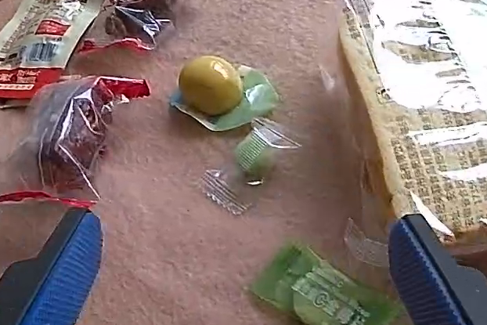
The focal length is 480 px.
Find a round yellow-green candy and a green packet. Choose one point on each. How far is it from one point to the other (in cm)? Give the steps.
Round yellow-green candy: pixel (209, 82), depth: about 21.0 cm
Green packet: pixel (301, 283), depth: about 15.4 cm
Offset across the image: about 7.7 cm
Depth offset = 21.0 - 15.4 = 5.6 cm
Straight-line distance = sqrt(offset across the image^2 + depth offset^2) = sqrt(7.7^2 + 5.6^2) = 9.5 cm
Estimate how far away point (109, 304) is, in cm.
16.3
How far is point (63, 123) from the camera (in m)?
0.188
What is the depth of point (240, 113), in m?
0.211
